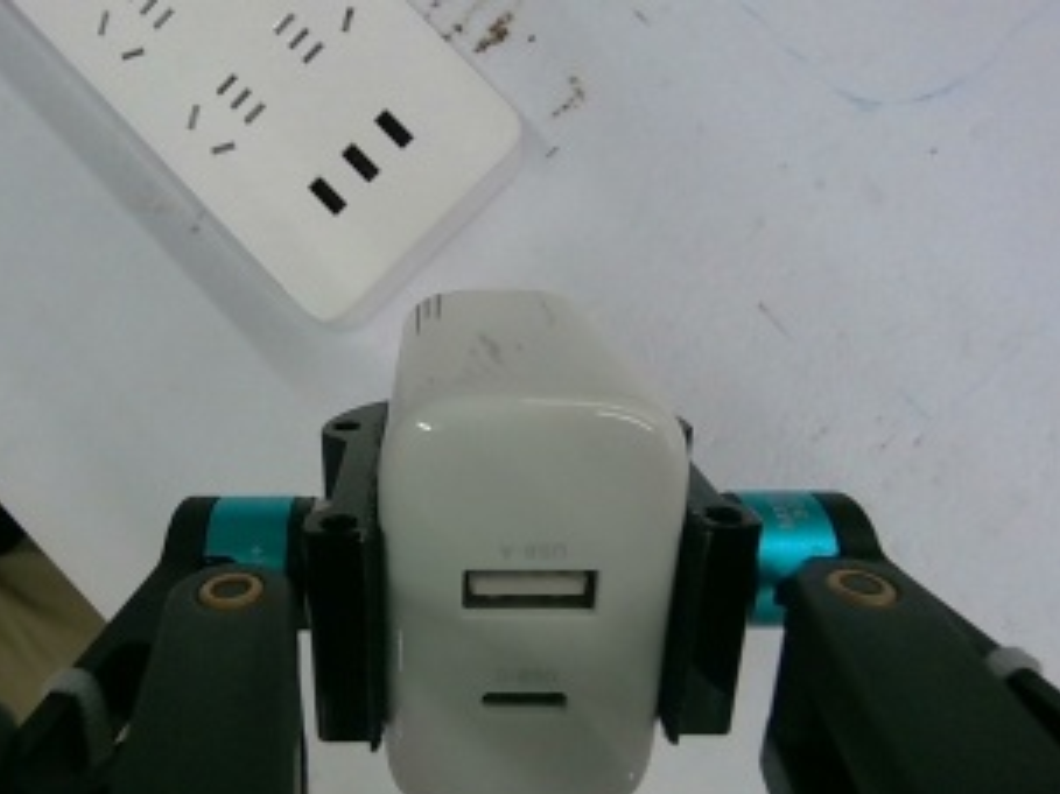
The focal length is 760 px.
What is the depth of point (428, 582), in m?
0.08
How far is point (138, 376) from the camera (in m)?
0.27
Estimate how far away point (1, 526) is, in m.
0.48
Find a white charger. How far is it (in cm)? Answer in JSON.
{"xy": [533, 613], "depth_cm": 8.0}
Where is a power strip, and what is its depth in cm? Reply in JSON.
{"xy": [274, 120], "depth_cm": 23.0}
